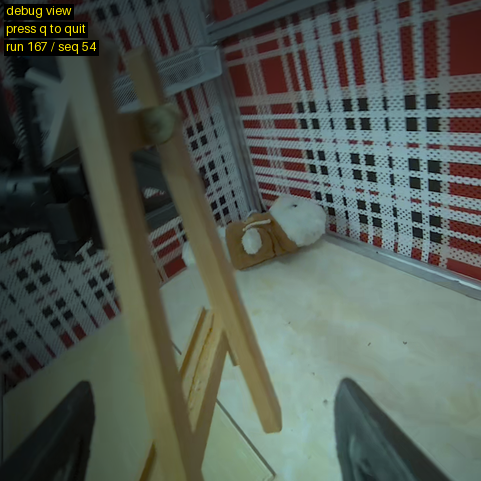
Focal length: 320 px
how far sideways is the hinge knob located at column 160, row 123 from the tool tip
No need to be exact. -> 28 mm left.
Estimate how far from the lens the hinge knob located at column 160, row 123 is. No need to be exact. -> 175 mm.
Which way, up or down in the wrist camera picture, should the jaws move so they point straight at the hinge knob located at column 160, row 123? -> Up.
